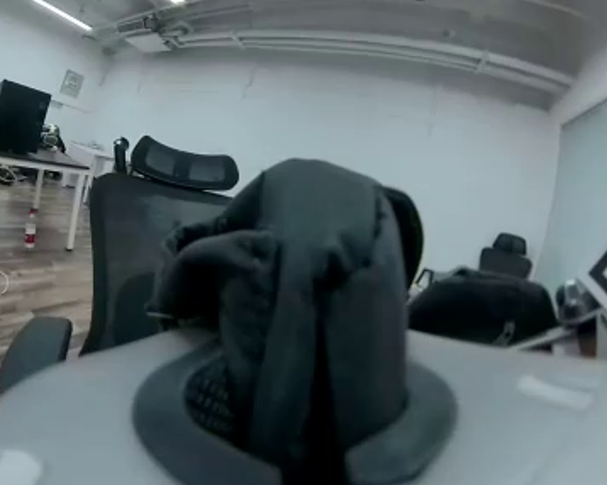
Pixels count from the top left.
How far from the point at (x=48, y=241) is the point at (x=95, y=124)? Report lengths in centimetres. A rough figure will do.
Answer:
Approx. 440 centimetres
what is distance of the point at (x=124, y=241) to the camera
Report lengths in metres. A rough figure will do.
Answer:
Approx. 0.63 metres
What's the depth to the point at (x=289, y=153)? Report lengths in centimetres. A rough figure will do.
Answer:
Approx. 301 centimetres
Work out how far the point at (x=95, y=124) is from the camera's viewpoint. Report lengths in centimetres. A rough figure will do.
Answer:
Approx. 425 centimetres
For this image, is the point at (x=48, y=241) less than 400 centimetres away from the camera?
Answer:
Yes
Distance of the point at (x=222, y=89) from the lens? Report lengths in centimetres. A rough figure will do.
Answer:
Approx. 323 centimetres
